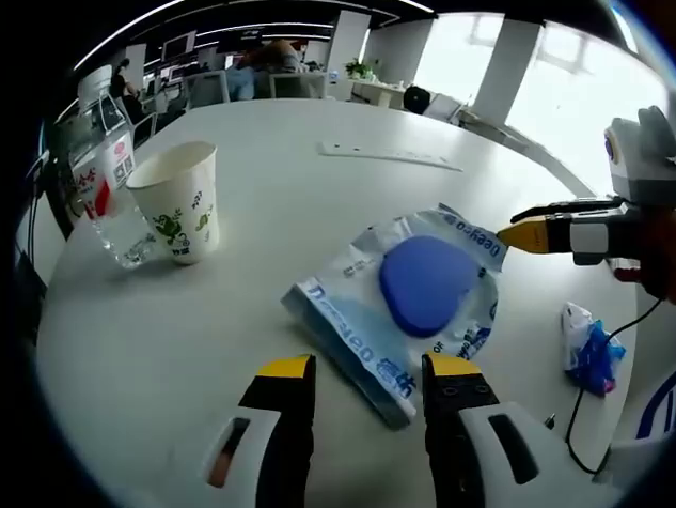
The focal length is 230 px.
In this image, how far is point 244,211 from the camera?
0.700ft

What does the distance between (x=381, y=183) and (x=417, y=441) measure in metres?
0.28

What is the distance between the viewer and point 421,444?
92mm

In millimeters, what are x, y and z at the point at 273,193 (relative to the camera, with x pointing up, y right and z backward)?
(68, -73, -240)

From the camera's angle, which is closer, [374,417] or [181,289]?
[374,417]

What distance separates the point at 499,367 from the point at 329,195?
24.0 cm

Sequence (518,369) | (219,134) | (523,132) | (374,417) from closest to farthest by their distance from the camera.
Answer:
(374,417) → (518,369) → (219,134) → (523,132)

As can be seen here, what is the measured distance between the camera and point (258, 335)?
5.24 inches

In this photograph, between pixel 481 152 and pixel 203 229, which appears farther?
pixel 481 152

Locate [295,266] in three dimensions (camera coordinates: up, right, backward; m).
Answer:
(-0.010, -0.033, -0.175)

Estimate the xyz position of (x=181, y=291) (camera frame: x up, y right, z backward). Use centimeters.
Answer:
(-2.7, -12.3, -14.3)

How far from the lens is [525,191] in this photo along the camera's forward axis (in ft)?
1.45

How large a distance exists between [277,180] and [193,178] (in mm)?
150

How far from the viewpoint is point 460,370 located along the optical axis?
0.264ft

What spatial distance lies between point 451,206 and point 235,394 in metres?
0.31

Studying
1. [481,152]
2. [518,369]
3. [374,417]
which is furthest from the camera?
[481,152]

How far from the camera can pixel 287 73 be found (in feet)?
3.96

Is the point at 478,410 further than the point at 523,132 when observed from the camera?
No

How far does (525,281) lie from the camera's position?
7.80 inches

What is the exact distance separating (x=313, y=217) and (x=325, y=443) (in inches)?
7.39

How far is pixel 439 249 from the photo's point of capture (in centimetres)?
19.2

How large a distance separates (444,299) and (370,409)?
9.7cm

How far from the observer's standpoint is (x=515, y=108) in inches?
63.09
